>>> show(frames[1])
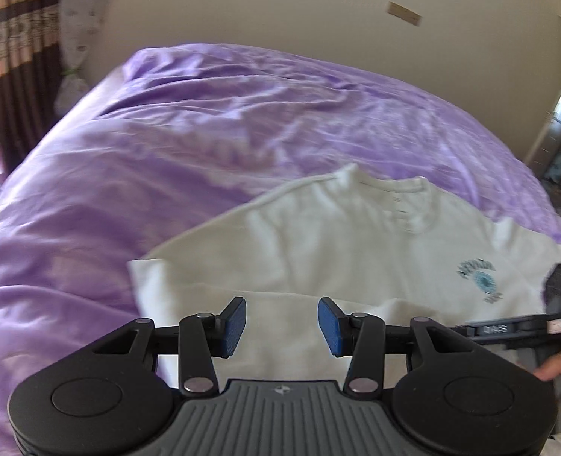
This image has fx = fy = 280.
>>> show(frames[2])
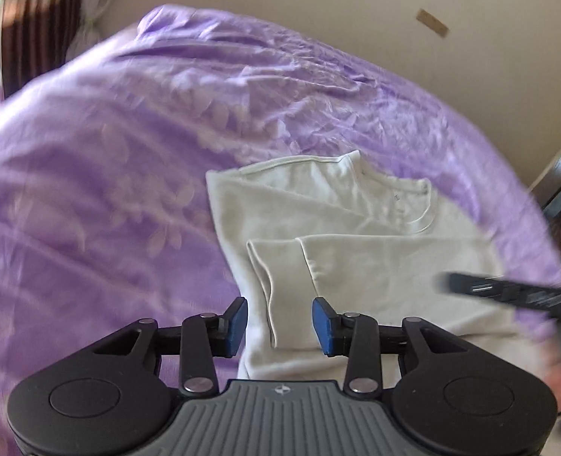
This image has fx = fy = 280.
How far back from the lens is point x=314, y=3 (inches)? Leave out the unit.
49.3
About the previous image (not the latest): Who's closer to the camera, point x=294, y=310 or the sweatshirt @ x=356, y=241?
point x=294, y=310
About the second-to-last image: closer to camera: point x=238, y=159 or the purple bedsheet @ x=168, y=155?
purple bedsheet @ x=168, y=155
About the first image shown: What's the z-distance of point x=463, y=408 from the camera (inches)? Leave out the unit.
1.7
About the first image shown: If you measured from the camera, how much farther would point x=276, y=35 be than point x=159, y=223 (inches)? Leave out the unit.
45.0
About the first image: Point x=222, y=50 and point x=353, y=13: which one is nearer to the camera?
point x=222, y=50
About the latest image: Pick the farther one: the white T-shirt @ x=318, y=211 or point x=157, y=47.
point x=157, y=47
